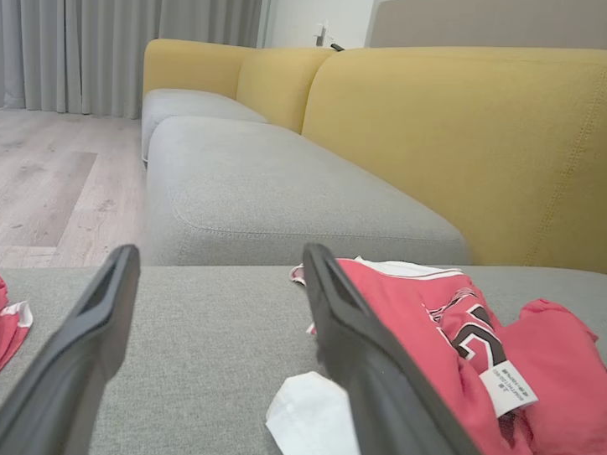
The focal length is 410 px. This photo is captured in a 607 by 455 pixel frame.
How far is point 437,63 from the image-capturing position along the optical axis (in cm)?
103.0

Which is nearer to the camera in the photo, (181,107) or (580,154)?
(580,154)

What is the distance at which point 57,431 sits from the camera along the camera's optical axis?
5.7 cm

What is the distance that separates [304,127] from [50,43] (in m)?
2.535

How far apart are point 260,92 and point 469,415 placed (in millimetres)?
2131

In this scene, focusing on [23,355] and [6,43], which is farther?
[6,43]

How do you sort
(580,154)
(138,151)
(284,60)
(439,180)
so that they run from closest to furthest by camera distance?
(580,154) < (439,180) < (284,60) < (138,151)

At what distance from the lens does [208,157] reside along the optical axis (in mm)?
902

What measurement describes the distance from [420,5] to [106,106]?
2.634 m

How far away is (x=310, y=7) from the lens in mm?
2425

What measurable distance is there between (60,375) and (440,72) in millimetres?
1068

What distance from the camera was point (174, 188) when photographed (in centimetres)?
74.0

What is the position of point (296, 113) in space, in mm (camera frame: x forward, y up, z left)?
(1733, 477, 33)

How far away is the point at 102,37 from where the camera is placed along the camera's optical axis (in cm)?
299.9

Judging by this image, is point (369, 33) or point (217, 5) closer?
point (369, 33)

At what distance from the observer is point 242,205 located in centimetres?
67.3

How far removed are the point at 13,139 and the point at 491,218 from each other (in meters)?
2.373

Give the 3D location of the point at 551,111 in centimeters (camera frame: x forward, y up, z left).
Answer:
(74.6, 18.9, -39.7)

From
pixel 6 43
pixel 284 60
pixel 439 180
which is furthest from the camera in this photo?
pixel 6 43

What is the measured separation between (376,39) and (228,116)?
27.93 inches

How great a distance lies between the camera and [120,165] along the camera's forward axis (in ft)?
6.358

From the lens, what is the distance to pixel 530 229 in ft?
2.544

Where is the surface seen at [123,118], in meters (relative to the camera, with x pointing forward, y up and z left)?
(3.146, 0.904, 1.464)
